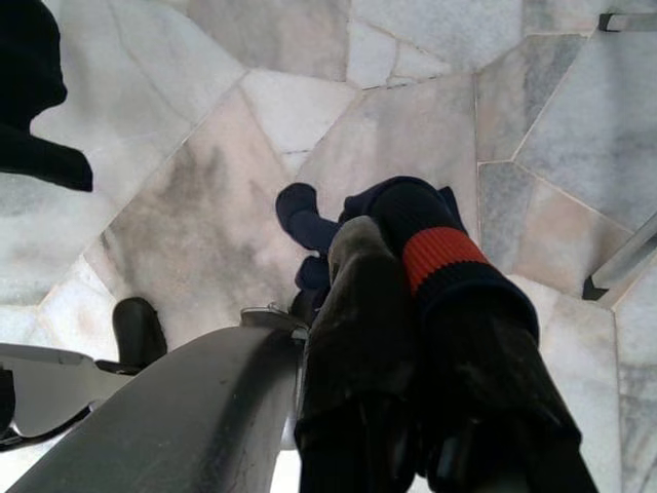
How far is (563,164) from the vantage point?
633mm

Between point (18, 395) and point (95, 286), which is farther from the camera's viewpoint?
point (95, 286)

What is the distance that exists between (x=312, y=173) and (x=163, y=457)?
0.551m

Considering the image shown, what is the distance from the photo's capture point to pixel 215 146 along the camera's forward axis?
65.7cm

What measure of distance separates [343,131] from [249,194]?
0.176 meters

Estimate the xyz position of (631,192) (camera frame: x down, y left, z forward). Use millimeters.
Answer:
(-73, -452, 625)

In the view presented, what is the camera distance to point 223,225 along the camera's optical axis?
650 mm

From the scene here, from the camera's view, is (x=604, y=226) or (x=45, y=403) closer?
(x=45, y=403)

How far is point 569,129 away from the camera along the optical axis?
0.635 m

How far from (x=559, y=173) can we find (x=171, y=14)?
661mm

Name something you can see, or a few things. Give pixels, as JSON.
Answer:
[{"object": "dark sock", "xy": [436, 247]}]

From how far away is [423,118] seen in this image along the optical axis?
0.646m

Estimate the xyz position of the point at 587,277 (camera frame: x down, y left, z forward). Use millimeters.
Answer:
(55, -382, 620)

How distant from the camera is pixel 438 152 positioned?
0.642m

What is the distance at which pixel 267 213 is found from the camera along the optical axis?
2.127 ft

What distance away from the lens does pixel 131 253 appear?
2.147 feet

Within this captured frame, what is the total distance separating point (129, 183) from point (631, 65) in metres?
0.798
